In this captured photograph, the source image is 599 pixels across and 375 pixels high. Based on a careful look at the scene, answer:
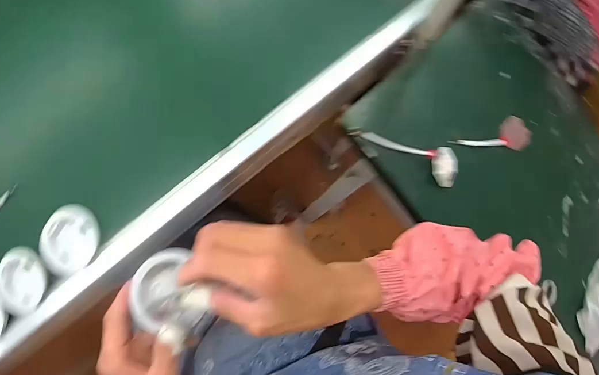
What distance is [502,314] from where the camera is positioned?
0.880ft

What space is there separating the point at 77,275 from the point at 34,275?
60 mm

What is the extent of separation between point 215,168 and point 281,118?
10.0 centimetres

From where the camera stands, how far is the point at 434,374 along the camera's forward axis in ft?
0.876

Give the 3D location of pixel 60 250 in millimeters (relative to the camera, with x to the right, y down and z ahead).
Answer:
(-277, 76, 342)

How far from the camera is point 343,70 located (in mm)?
456

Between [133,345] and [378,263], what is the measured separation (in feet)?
0.789

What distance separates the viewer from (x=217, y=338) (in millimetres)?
449

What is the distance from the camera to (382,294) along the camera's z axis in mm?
289

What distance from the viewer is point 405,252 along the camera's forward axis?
0.324 m

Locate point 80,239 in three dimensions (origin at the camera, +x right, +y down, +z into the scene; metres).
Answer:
(-0.241, 0.060, 0.337)

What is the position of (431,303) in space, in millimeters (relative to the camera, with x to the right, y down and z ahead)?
(127, 102, 298)

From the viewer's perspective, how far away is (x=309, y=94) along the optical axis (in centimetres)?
43.4

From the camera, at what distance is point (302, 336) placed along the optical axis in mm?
425

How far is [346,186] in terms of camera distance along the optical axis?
688mm
